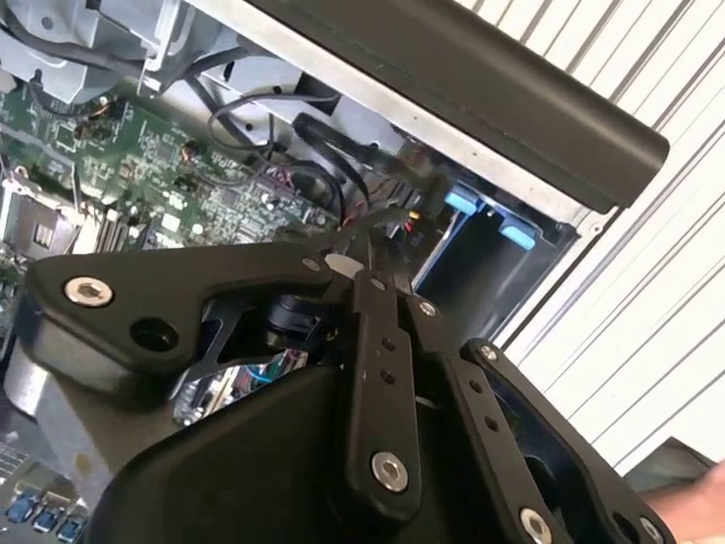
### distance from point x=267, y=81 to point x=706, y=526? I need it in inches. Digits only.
31.2

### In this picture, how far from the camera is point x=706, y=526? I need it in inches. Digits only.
24.3

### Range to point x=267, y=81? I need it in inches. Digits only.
9.5

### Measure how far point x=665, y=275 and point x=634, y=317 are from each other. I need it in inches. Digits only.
1.7

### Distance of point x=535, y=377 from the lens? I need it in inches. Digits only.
16.5

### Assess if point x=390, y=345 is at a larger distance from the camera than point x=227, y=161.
No

